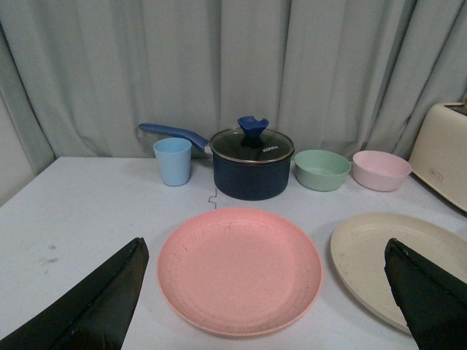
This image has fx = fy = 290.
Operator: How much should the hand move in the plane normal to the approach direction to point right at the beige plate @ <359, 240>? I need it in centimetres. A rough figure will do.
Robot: right: 19, then down: 25
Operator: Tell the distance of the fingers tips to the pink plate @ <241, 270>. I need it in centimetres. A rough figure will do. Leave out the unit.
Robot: 34
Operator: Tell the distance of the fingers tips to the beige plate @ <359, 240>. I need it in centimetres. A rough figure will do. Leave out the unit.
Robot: 42
